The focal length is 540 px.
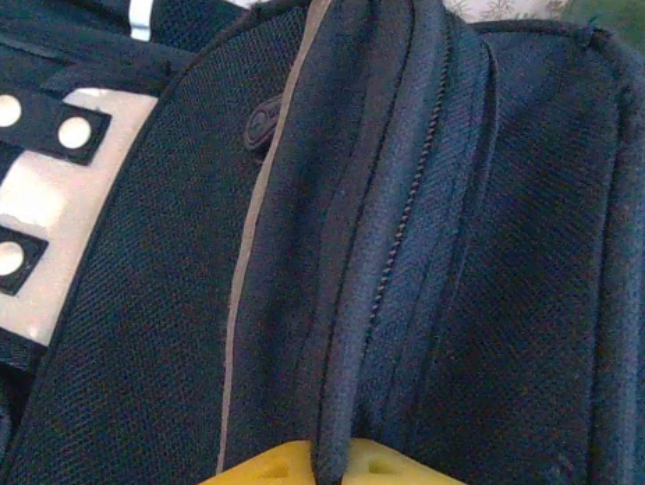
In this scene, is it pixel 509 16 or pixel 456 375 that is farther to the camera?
pixel 509 16

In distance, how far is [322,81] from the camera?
0.117 meters

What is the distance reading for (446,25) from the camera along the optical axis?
98mm

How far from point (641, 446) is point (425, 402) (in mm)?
34

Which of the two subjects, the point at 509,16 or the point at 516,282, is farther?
the point at 509,16

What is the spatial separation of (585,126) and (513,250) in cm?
2.6

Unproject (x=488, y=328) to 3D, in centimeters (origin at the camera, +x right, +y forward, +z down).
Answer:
(3.0, 9.7, 1.6)

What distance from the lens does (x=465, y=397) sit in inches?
3.70

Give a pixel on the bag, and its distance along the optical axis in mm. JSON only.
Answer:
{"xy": [498, 216], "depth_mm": 105}

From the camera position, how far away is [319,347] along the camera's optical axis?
87 millimetres

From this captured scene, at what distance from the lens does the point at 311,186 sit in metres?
0.113

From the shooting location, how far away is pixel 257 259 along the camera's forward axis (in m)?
0.114

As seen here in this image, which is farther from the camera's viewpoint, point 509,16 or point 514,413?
point 509,16

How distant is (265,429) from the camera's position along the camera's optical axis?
10.3cm

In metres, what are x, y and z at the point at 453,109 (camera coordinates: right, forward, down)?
(0.023, 0.096, -0.023)

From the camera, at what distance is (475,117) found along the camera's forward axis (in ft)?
0.327

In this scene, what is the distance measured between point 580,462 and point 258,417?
0.188 ft
